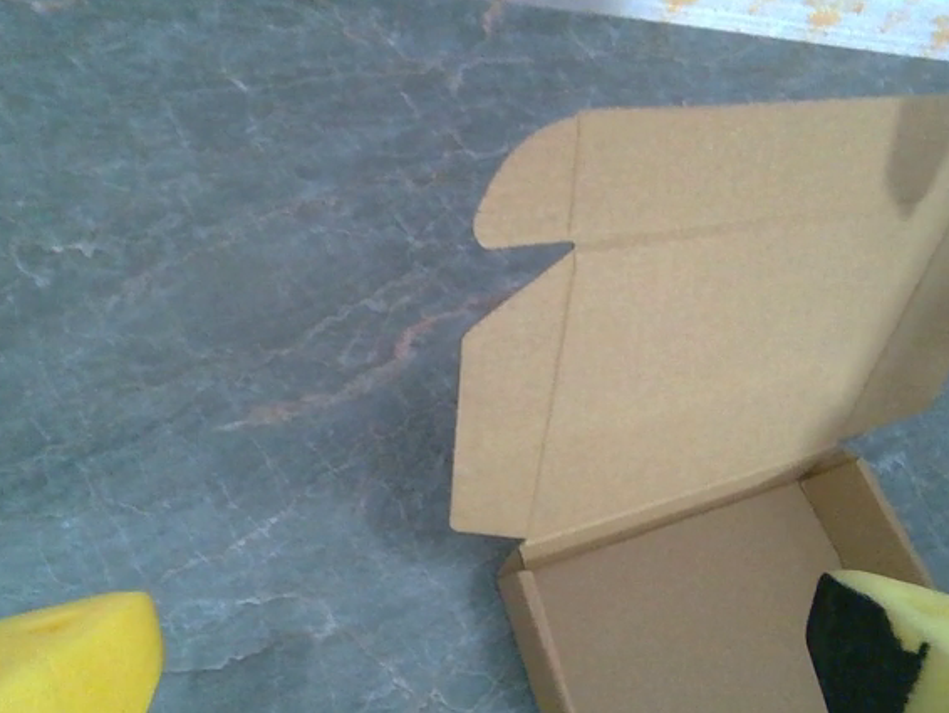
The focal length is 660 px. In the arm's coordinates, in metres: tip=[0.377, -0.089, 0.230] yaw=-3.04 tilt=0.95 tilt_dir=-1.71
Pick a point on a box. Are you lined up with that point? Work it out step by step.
Box: at (733, 296)
Going straight down, the gripper lands at: (330, 659)
Offset right in the picture ≈ 0.125 m
Offset up in the picture ≈ 0.121 m
Picture right, in the arm's axes = (cos(yaw), sin(yaw)) = (cos(-3.04), sin(-3.04)) = (-0.995, -0.101)
Picture up, in the arm's axes = (-sin(yaw), cos(yaw)) = (0.101, -0.995)
Move = offset right * picture right + offset up * picture up = 0.125 * (-0.995, -0.101) + 0.121 * (0.101, -0.995) = (-0.112, -0.133) m
New position = tip + move = (0.377, -0.089) + (-0.112, -0.133) = (0.265, -0.222) m
Length of the move = sqrt((-0.112)^2 + (-0.133)^2) = 0.174 m
Lined up (within 0.02 m)? 0.174 >= 0.02, so no
